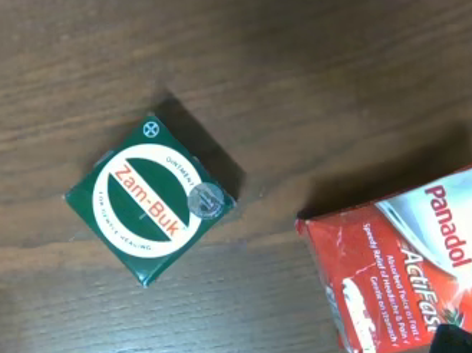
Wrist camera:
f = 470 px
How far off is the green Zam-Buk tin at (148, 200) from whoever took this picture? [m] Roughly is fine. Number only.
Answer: 0.23
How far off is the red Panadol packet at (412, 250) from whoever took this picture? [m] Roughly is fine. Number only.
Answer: 0.21
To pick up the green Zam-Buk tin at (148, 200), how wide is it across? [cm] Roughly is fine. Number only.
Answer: 6
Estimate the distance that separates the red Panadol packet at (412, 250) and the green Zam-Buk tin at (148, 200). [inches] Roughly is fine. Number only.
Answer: 5
